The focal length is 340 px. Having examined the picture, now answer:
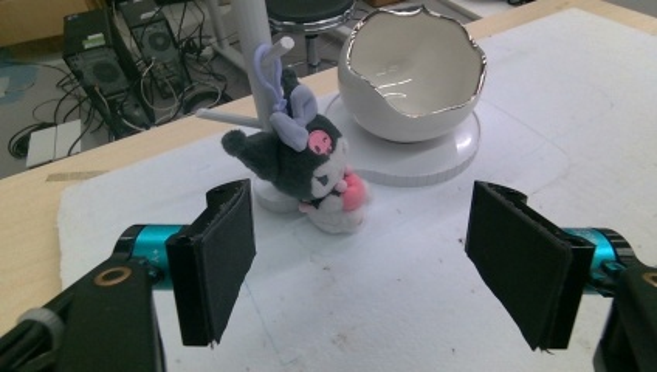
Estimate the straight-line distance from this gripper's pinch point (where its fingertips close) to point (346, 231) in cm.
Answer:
16.6

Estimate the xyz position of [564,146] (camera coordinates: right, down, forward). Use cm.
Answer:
(24.5, -4.1, 34.7)

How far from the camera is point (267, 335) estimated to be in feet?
0.77

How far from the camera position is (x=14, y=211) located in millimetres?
340

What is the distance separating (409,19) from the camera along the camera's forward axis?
31.1 cm

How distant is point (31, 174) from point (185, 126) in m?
0.17

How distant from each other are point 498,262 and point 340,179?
16.6 centimetres

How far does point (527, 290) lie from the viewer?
0.259 ft

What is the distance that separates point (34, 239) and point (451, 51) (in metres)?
0.44

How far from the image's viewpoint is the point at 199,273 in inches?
2.76

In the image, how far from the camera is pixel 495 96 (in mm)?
406

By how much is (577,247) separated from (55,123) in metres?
1.93

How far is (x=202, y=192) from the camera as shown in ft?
1.07

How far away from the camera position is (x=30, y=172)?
0.38 metres

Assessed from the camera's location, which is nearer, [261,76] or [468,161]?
[261,76]

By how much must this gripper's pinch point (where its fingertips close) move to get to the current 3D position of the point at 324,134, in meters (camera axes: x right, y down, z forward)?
(-0.012, -0.044, 0.123)

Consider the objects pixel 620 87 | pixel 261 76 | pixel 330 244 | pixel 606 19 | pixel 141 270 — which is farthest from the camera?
pixel 606 19

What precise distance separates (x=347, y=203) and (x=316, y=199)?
25 millimetres

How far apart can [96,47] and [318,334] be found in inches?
53.70

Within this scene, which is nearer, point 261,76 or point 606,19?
point 261,76

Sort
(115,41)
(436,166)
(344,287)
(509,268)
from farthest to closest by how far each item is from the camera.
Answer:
1. (115,41)
2. (436,166)
3. (344,287)
4. (509,268)

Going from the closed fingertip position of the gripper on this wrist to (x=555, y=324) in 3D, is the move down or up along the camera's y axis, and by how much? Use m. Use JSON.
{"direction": "down", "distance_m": 0.022}

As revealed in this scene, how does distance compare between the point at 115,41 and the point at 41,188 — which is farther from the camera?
the point at 115,41

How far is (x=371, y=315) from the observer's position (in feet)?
0.79

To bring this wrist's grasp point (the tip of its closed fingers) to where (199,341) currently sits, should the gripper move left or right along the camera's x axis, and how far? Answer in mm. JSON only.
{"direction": "left", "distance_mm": 38}

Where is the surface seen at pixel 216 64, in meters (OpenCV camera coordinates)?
(-0.587, -0.636, 1.749)

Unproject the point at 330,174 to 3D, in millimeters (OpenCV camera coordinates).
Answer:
(1, -8, 238)
